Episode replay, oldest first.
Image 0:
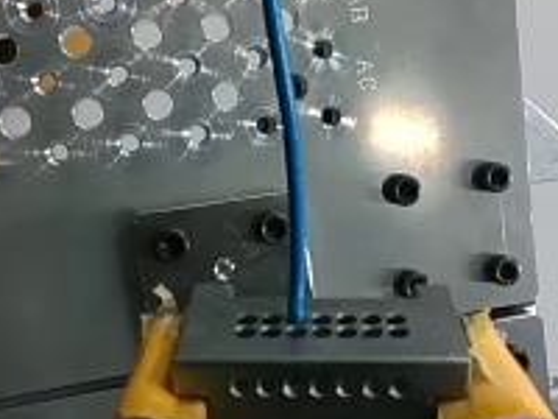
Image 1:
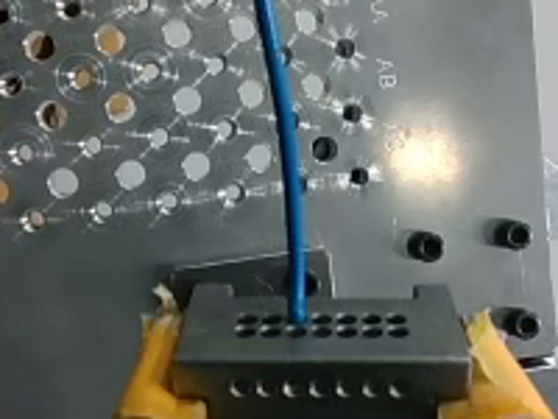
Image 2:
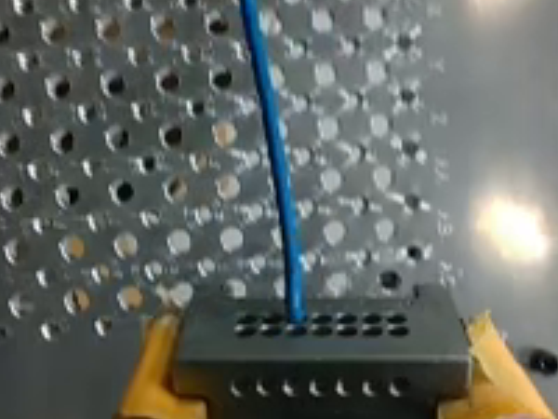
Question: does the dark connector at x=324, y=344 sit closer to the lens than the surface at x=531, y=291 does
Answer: yep

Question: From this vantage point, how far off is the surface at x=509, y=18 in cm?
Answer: Close to 32.1 cm.

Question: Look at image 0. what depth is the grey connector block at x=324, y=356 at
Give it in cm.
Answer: Looks like 11.5 cm.

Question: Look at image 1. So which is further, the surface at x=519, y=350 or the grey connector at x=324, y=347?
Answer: I think the surface at x=519, y=350.

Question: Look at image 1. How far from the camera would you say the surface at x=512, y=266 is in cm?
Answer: 27.6 cm from the camera.

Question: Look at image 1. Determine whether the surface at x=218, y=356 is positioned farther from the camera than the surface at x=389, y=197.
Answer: nope

